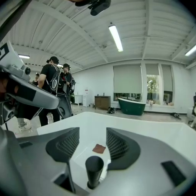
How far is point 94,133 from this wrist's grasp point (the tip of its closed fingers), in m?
0.831

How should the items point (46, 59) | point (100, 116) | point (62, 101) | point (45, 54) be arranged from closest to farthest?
1. point (100, 116)
2. point (62, 101)
3. point (45, 54)
4. point (46, 59)

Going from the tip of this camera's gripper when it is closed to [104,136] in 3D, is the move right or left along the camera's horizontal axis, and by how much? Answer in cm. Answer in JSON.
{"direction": "right", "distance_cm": 11.5}

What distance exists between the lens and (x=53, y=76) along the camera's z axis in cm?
73.9

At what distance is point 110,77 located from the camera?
332.5 centimetres

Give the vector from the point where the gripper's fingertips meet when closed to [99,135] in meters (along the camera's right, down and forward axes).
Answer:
(0.045, 0.482, 0.655)

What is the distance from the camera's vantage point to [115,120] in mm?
677

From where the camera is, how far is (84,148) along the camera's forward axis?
0.625 meters

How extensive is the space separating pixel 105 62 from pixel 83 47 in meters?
1.523

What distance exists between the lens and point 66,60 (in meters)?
2.666

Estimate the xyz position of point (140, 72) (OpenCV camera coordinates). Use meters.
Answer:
(2.314, -1.356, 2.646)

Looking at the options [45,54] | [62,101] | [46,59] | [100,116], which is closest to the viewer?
[100,116]

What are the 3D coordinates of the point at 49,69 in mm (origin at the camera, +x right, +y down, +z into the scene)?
(-784, -484, 708)

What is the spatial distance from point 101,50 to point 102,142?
10.497ft

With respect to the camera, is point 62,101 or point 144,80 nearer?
point 62,101

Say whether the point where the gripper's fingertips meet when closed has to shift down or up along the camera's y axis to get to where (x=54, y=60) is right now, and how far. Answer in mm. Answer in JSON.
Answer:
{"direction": "up", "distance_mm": 791}

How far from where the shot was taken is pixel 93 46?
1.772m

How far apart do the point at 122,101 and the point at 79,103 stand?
318.5cm

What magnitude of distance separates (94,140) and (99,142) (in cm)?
9.7

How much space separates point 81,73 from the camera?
4.131 metres

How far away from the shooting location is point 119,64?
3002 millimetres

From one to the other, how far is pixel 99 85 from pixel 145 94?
2.643 metres

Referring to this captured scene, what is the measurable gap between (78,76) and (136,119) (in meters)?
4.565

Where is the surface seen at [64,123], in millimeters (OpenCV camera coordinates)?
(-362, 289, 549)

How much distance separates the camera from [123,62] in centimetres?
290.3

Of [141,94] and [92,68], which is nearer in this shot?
[141,94]

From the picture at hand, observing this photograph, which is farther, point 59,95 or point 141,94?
point 141,94
